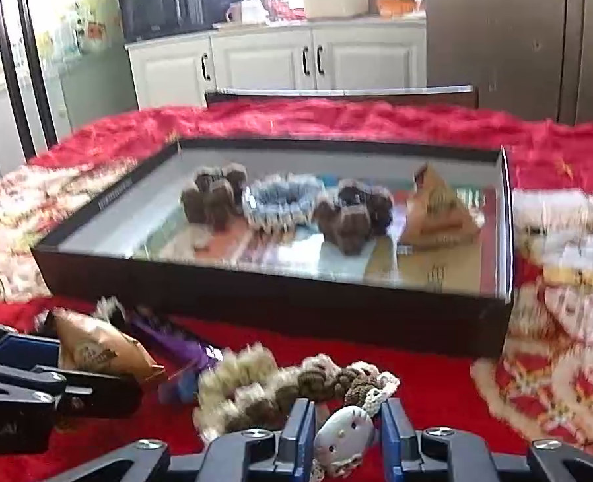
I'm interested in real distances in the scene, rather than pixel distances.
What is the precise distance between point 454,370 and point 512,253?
7.2 cm

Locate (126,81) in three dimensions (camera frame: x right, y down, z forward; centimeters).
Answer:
(-85.7, -80.5, 227.4)

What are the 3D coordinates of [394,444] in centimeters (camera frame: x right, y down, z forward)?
(2.0, 4.3, 9.6)

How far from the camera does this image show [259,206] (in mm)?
376

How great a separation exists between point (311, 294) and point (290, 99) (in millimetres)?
582

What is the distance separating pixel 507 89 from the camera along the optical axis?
1.276 meters

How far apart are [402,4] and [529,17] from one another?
26.59 inches

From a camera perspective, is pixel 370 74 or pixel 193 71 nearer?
pixel 370 74

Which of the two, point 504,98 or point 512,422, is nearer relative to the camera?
point 512,422

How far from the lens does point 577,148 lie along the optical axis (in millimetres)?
475

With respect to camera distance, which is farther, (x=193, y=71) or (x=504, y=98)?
(x=193, y=71)

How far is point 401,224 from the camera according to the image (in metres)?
0.356

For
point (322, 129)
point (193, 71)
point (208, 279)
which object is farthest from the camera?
point (193, 71)

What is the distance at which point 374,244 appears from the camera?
336 millimetres

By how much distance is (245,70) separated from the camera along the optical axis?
6.336ft

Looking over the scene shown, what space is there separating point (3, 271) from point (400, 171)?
365 millimetres

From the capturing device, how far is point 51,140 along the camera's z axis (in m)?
1.850

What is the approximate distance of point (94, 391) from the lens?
181 millimetres

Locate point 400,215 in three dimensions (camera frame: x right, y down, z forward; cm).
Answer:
(7.8, -2.0, 36.6)

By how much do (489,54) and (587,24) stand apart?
303mm

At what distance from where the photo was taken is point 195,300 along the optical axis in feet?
0.942

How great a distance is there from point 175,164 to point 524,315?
0.366 metres

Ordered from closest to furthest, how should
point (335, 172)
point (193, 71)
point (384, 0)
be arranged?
point (335, 172), point (384, 0), point (193, 71)
